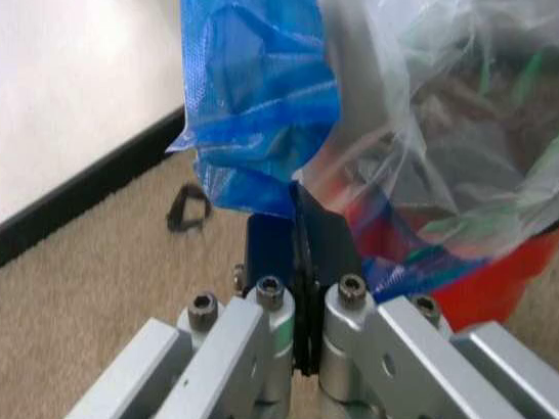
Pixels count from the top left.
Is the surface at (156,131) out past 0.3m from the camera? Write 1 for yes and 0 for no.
1

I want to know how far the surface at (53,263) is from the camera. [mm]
The camera is 457mm from the surface at (53,263).

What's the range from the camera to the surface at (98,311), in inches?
It's about 16.1in away.

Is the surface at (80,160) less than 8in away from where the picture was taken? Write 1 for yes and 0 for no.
0

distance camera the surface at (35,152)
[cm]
Maybe 41.5cm.

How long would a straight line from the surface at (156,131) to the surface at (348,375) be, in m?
About 0.446m.

